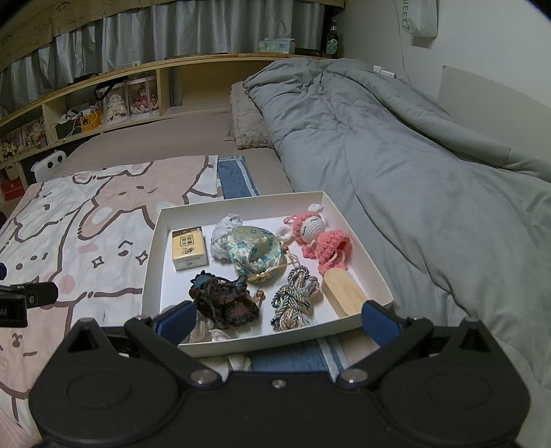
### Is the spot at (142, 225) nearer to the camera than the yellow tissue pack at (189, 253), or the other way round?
the yellow tissue pack at (189, 253)

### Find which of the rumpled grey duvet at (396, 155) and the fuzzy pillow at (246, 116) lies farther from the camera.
the fuzzy pillow

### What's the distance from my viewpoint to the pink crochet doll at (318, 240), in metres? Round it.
0.41 m

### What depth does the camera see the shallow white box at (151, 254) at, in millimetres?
362 mm

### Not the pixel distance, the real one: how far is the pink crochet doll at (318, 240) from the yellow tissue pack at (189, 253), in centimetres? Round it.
21 cm

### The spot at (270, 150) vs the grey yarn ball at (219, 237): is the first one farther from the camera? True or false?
true

